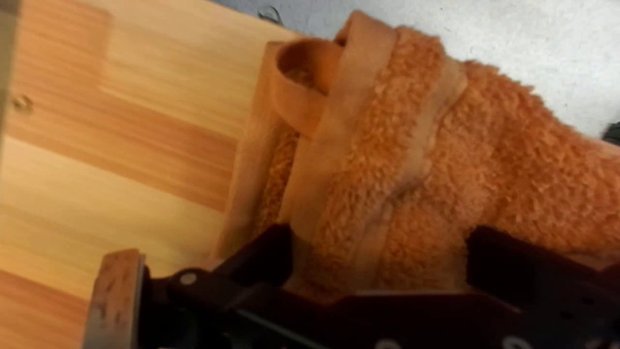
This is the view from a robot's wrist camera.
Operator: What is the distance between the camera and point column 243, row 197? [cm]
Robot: 13.6 cm
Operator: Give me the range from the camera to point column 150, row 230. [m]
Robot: 0.156 m
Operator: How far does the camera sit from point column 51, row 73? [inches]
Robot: 5.7 in
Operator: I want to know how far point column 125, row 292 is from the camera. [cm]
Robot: 8.8 cm
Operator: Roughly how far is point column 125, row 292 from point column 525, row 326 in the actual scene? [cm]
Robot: 9.1 cm
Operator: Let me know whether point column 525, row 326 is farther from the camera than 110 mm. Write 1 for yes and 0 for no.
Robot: 0
